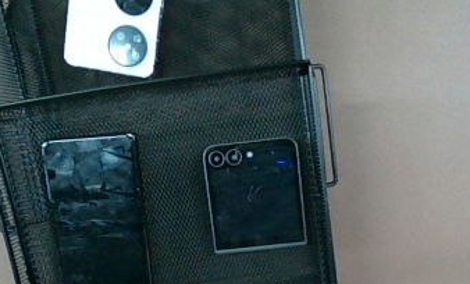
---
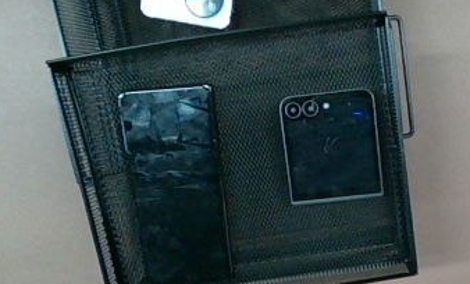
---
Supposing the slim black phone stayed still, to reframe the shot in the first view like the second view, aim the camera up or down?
down
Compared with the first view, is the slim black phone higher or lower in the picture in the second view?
higher
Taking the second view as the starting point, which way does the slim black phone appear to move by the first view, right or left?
left
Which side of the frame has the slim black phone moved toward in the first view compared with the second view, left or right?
left
